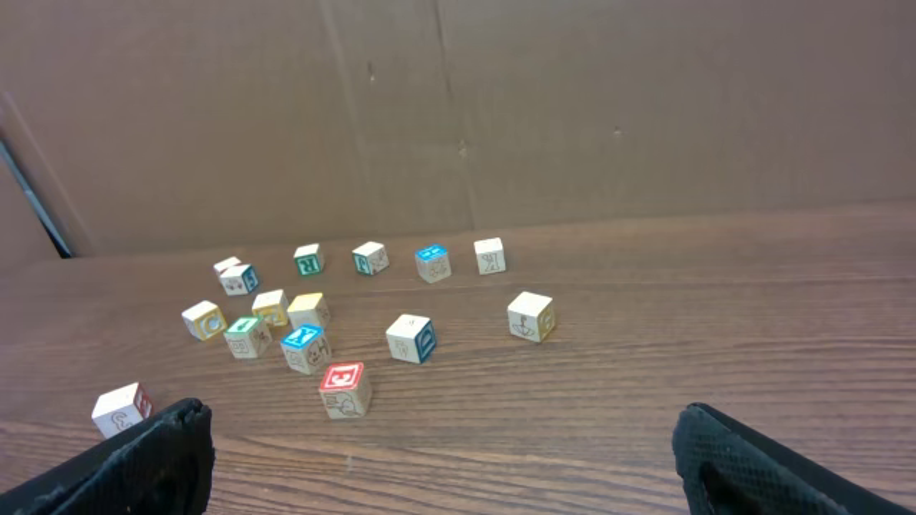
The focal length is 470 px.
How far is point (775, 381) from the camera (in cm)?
31.6
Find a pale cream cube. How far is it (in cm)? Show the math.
Pixel: (307, 312)
Opposite edges: (288, 310), (328, 310)
Apparent size = 328 - 288 = 40 px
True size ~ 4.0 cm
Depth = focal length * true size / apparent size = 470 * 4.0 / 40 = 47.0 cm
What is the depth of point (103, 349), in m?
0.530
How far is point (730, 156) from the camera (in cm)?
53.2
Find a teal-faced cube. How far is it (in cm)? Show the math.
Pixel: (307, 349)
Opposite edges: (286, 360), (327, 339)
Apparent size = sqrt((327 - 286)**2 + (360 - 339)**2) = 46 px
True size ~ 4.1 cm
Depth = focal length * true size / apparent size = 470 * 4.1 / 46 = 41.9 cm
